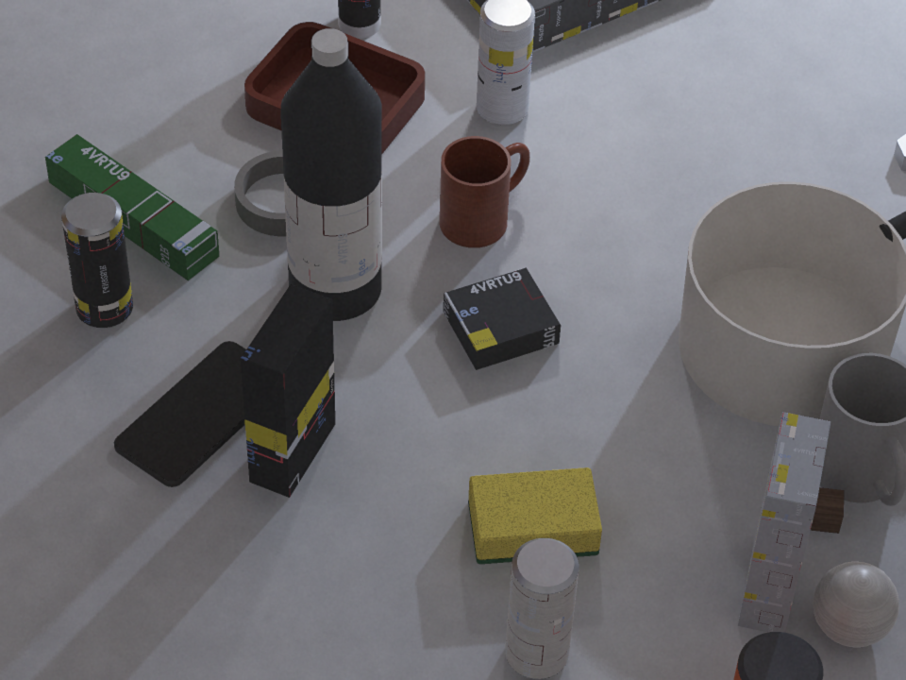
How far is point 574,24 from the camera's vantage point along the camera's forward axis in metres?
2.376

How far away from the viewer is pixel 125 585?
193.4 cm

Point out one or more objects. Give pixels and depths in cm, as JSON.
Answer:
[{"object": "box", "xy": [501, 318], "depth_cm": 209.9}]

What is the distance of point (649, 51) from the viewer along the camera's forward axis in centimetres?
237.8

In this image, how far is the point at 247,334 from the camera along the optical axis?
2.116 m

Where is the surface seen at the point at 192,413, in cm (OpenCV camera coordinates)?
(-23.3, 6.6, 204.4)

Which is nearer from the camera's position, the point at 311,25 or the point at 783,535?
the point at 783,535

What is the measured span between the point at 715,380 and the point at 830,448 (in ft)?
0.440

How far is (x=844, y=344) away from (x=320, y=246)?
0.473 m

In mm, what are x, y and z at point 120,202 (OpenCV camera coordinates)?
(-316, -131, 2169)

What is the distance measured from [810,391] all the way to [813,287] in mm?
176

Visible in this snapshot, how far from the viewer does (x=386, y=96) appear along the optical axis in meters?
2.320

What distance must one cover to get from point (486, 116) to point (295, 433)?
490 millimetres

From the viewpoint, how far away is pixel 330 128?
1.947 meters

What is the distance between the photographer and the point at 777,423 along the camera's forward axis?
205.9 cm

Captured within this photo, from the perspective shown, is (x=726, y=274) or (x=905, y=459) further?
(x=726, y=274)

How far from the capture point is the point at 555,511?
1949 mm

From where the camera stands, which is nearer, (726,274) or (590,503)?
(590,503)
